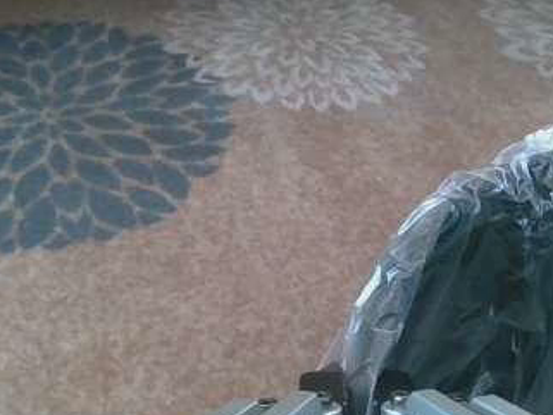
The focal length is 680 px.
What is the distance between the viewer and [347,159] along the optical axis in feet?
2.356

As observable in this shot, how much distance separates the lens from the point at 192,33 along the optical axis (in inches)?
33.93

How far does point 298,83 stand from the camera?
80.8cm

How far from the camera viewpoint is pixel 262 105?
0.771 metres

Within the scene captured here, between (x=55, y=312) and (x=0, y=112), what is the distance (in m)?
0.270

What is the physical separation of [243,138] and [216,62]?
0.143m

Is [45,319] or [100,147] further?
[100,147]

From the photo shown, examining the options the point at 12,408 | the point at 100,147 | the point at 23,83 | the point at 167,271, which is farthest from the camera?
the point at 23,83

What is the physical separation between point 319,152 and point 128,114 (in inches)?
8.18

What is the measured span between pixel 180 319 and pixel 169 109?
0.914 ft

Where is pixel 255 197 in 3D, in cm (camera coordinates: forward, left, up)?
(66.6, 1.9, 0.9)

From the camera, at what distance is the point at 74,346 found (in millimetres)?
532

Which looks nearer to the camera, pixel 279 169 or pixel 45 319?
pixel 45 319

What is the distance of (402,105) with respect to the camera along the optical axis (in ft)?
2.613

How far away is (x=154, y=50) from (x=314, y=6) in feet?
0.804

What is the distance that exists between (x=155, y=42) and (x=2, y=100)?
0.649 feet

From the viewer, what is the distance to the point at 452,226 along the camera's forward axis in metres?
0.213

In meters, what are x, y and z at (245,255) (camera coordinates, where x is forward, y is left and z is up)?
(0.612, 0.027, -0.044)

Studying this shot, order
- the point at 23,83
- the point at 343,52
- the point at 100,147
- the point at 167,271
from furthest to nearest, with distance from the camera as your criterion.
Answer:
the point at 343,52
the point at 23,83
the point at 100,147
the point at 167,271

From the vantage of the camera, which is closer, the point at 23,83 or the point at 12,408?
the point at 12,408

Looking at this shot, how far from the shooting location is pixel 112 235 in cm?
61.6

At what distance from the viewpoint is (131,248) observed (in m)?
0.608

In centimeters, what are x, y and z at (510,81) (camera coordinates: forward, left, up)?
(85.6, -29.9, 16.0)
